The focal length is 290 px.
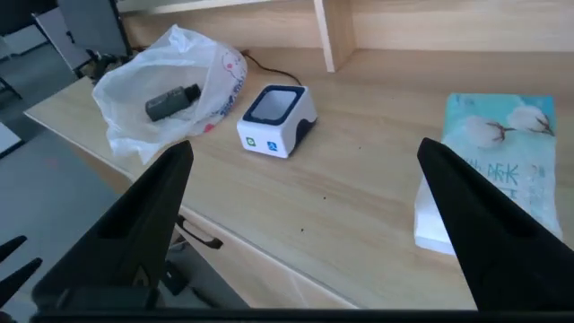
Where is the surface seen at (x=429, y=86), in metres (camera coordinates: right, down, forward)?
(0.231, -0.122, 0.471)

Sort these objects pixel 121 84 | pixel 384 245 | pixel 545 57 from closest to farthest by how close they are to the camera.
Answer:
pixel 384 245 → pixel 545 57 → pixel 121 84

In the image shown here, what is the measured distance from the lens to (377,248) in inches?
12.60

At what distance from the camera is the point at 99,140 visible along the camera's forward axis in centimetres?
70.6

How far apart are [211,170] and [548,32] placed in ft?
1.788

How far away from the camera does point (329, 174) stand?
0.412m

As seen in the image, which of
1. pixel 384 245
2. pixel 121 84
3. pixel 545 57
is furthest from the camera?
pixel 121 84

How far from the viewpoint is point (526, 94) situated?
0.402 metres

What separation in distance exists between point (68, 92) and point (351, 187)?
1.141 m

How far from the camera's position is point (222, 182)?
46.8 cm

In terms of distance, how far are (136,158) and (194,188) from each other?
196 mm

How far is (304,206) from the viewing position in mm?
387

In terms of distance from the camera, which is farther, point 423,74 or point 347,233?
point 423,74

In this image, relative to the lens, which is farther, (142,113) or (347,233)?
(142,113)

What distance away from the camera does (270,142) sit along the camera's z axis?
45.4 centimetres

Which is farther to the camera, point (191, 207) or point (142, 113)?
point (142, 113)

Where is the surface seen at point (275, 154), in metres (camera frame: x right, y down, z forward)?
(-0.015, -0.012, 0.465)

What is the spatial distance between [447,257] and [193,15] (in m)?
0.888

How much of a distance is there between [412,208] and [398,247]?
5.2 centimetres

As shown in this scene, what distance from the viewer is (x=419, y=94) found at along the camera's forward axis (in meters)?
0.465

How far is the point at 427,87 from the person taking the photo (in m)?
0.471

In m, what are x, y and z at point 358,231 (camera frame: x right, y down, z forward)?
(0.084, 0.079, 0.341)

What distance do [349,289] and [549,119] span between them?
27.8 cm
